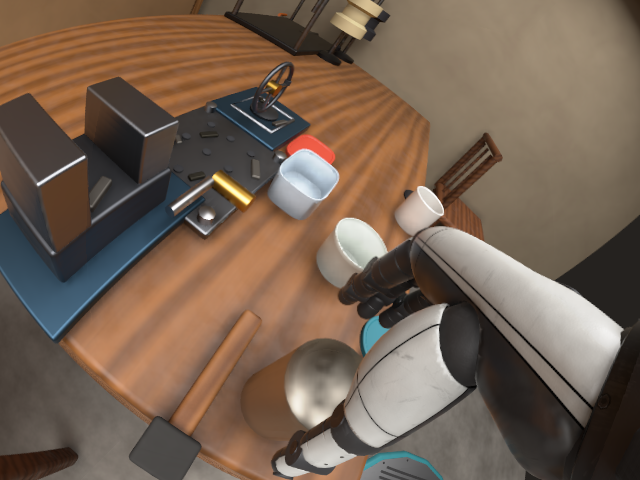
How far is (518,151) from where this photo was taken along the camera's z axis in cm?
158.2

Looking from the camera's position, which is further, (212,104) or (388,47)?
(388,47)

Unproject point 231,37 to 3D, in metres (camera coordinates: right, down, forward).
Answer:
(-0.328, -0.751, 0.893)

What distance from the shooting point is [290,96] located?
2.606ft

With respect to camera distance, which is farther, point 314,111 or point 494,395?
point 314,111

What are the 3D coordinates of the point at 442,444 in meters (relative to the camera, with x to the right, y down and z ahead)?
(0.654, 1.092, 1.234)

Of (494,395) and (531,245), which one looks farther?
(531,245)

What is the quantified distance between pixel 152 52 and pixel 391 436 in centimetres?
88.4

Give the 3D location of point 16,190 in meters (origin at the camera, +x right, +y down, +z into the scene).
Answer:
(-0.276, -0.045, 0.166)

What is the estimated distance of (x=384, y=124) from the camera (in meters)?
1.083

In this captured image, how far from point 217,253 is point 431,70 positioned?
69.02 inches

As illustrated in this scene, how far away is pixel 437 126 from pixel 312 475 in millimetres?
1920

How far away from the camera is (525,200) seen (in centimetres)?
173.7

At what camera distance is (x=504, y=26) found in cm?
118.1

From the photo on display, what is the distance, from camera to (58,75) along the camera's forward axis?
0.377 m

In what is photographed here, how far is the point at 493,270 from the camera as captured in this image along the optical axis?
9.4 cm

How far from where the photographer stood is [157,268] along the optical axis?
0.322m

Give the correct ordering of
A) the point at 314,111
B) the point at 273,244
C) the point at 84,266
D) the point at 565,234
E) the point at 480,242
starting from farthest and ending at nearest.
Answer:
the point at 565,234
the point at 314,111
the point at 273,244
the point at 84,266
the point at 480,242

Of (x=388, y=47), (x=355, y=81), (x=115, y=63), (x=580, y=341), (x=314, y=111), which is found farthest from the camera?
(x=388, y=47)

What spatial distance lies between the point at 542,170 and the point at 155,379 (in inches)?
87.06

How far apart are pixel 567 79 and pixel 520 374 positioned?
2.099 meters

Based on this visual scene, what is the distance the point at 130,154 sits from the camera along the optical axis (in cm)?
25.7

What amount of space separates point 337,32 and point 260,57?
101.8 cm
